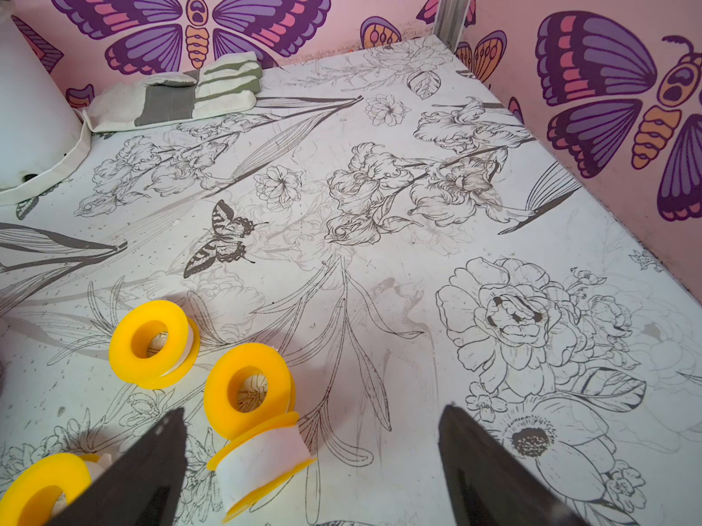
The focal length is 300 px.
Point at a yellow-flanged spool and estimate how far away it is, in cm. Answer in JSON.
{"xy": [158, 371], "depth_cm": 20.7}
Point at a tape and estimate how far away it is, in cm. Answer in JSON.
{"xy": [64, 474], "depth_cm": 18.0}
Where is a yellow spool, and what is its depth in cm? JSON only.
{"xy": [248, 360], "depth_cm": 20.8}
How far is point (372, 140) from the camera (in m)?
0.355
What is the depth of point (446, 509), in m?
0.176
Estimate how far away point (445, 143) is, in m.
0.342
